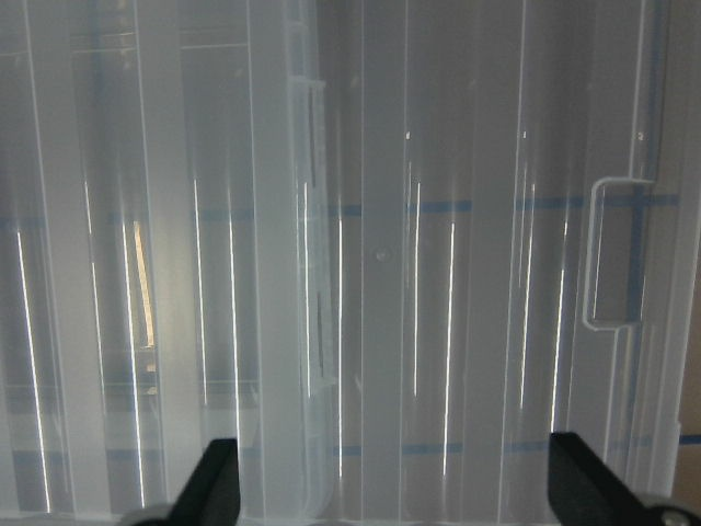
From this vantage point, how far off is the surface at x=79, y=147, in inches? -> Approximately 11.4 inches.
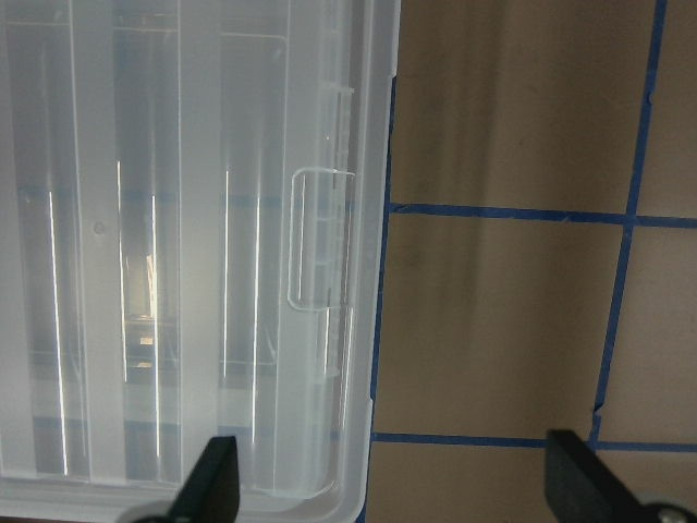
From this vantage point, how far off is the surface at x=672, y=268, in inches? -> Approximately 19.6 inches.
